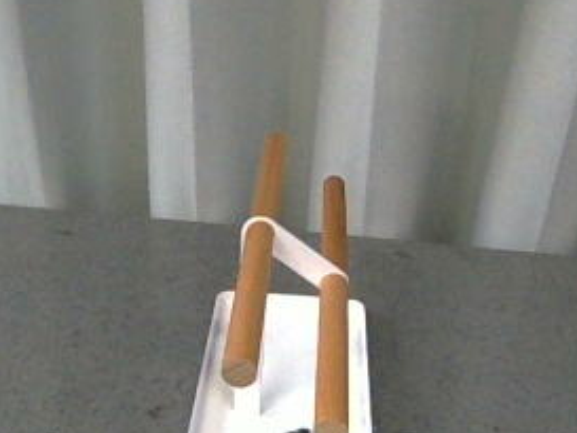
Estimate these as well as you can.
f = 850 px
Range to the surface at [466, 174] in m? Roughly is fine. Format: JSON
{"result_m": 0.72}
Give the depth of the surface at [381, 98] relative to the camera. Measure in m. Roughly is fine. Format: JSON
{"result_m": 0.66}
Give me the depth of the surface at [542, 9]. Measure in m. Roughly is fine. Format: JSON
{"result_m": 0.63}
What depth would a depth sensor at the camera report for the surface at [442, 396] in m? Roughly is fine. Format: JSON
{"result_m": 0.54}
